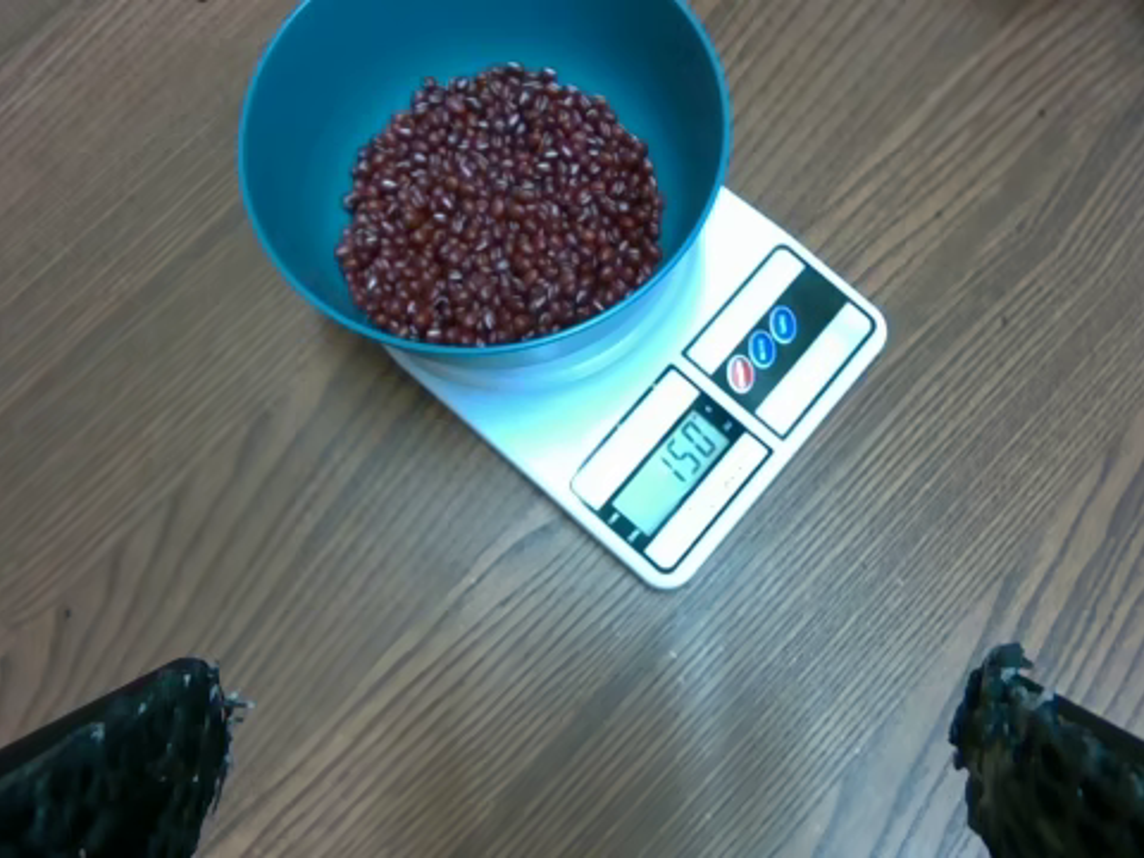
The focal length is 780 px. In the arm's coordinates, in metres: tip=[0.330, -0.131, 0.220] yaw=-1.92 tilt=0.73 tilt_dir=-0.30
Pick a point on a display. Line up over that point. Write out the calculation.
Display: pixel (692, 449)
Where the gripper would land: (623, 667)
Gap right in the picture ≈ 0.027 m
Gap up in the picture ≈ 0.086 m
Picture right, in the arm's axes = (cos(yaw), sin(yaw)) = (cos(-1.92), sin(-1.92)) = (-0.342, -0.940)
Picture up, in the arm's axes = (-sin(yaw), cos(yaw)) = (0.940, -0.342)
Move = gap right * picture right + gap up * picture up = 0.027 * (-0.342, -0.940) + 0.086 * (0.940, -0.342) = (0.072, -0.055) m
Target = tip + move = (0.330, -0.131) + (0.072, -0.055) = (0.402, -0.186) m
Distance to move = sqrt(0.072^2 + (-0.055)^2) = 0.091 m
Lined up already (within 0.02 m)? 0.091 >= 0.02, so no
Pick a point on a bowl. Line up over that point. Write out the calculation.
Bowl: pixel (353, 51)
Where the gripper would land: (623, 667)
Gap right in the picture ≈ -0.104 m
Gap up in the picture ≈ 0.227 m
Picture right, in the arm's axes = (cos(yaw), sin(yaw)) = (cos(-1.92), sin(-1.92)) = (-0.342, -0.940)
Picture up, in the arm's axes = (-sin(yaw), cos(yaw)) = (0.940, -0.342)
Move = gap right * picture right + gap up * picture up = -0.104 * (-0.342, -0.940) + 0.227 * (0.940, -0.342) = (0.249, 0.020) m
Target = tip + move = (0.330, -0.131) + (0.249, 0.020) = (0.579, -0.111) m
Distance to move = sqrt(0.249^2 + 0.020^2) = 0.250 m
Lined up already (within 0.02 m)? 0.250 >= 0.02, so no
